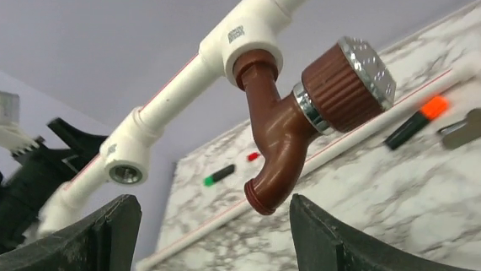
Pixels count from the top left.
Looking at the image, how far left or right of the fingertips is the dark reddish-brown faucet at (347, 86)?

5.6cm right.

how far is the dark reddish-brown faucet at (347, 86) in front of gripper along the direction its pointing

About 2.8cm.

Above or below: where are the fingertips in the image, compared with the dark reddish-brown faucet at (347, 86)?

Below.

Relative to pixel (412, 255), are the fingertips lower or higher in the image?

Higher.

